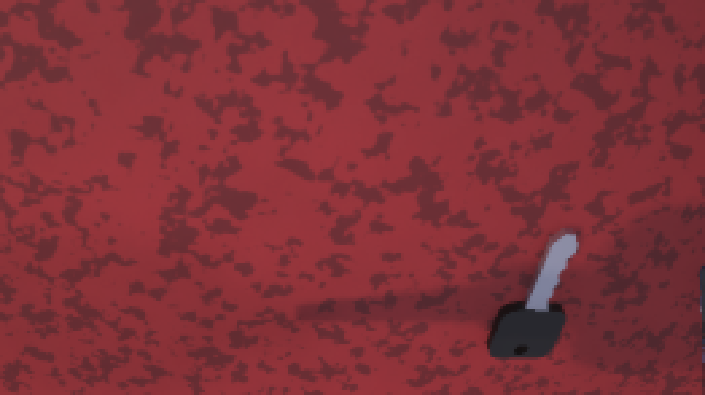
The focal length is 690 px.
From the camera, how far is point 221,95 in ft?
0.40

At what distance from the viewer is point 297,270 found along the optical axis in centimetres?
15.2

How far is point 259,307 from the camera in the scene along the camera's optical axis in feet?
0.52

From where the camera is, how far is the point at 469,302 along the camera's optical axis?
0.16m

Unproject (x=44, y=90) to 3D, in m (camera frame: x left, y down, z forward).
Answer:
(0.056, -0.021, 0.118)

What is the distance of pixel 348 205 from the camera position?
5.58 inches

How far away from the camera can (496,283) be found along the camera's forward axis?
160mm

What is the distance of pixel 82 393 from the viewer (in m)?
0.17

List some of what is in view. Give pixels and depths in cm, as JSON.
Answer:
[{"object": "key", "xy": [534, 315], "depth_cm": 16.4}]

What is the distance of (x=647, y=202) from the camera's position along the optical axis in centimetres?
14.9
